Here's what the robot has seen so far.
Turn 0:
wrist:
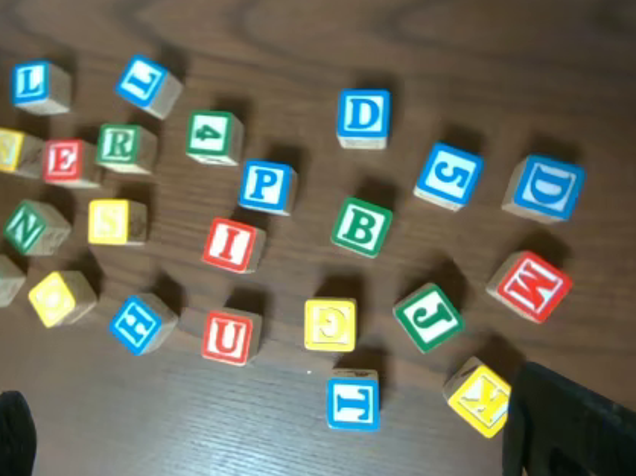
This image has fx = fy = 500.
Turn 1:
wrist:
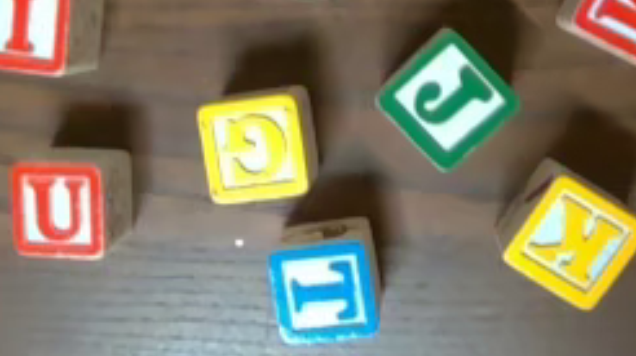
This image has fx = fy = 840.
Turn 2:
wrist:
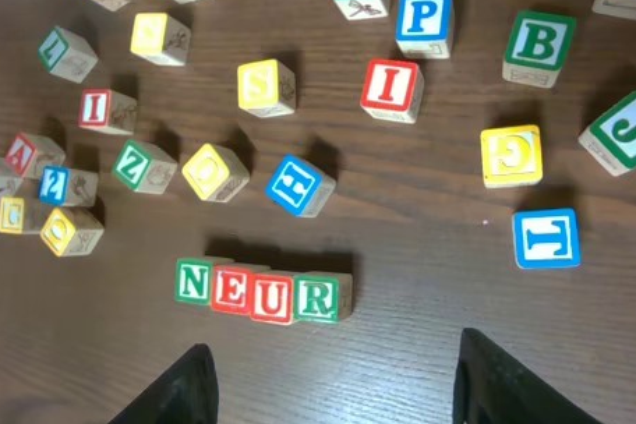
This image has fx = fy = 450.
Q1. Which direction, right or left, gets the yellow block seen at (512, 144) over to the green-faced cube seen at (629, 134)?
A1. right

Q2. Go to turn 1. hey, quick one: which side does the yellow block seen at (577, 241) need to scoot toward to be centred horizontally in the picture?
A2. left

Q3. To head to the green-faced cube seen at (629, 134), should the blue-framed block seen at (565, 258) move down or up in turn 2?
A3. up

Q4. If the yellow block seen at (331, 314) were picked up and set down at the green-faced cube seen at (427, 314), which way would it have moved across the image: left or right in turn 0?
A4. right

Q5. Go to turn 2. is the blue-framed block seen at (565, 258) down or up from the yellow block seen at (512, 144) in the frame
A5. down

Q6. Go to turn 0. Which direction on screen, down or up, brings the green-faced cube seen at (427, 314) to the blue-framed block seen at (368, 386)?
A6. down

